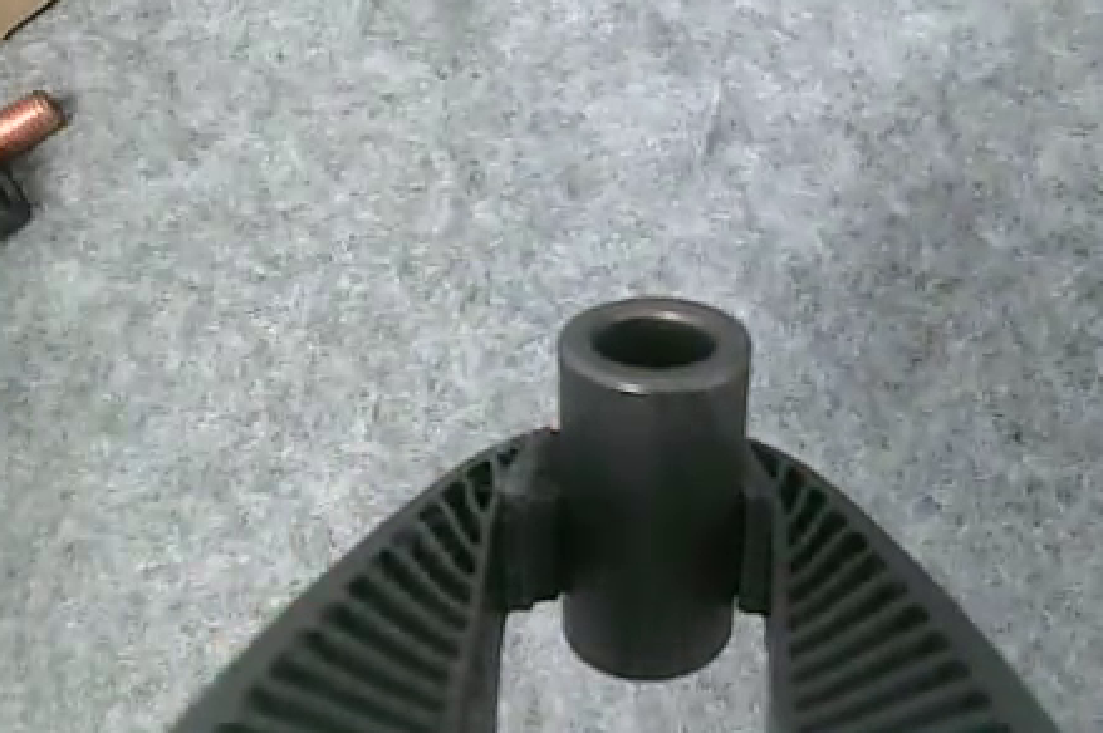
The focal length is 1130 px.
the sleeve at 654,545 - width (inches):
0.7
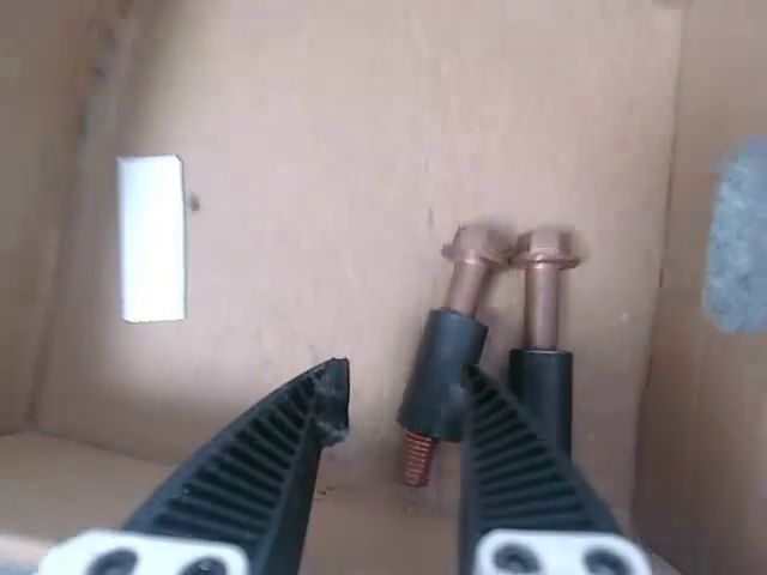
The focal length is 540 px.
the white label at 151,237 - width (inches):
0.8
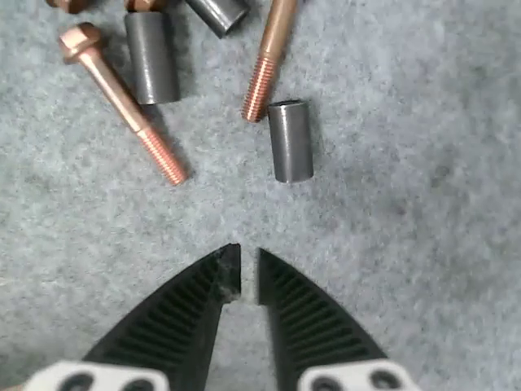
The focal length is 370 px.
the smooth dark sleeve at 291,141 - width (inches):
0.7
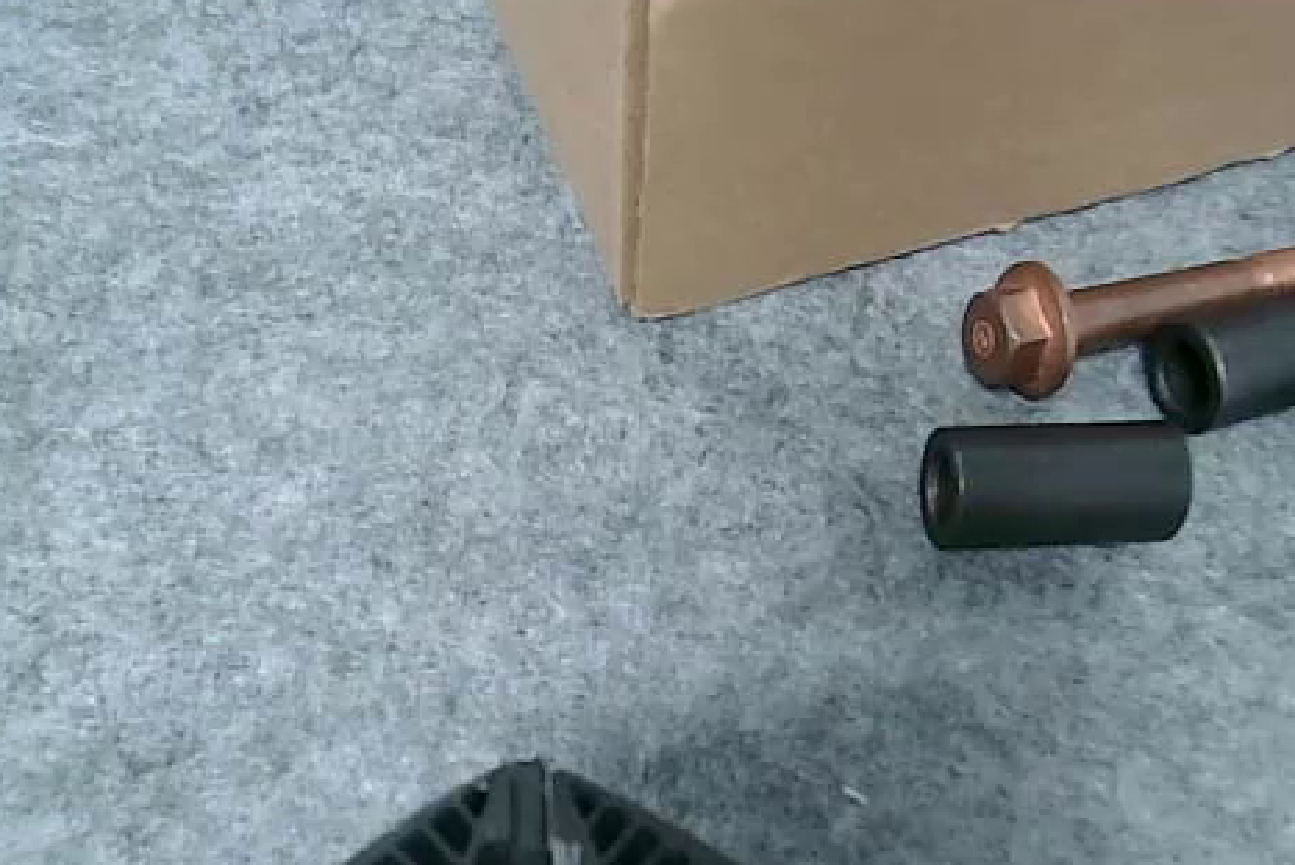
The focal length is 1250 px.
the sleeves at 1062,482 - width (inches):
0.7
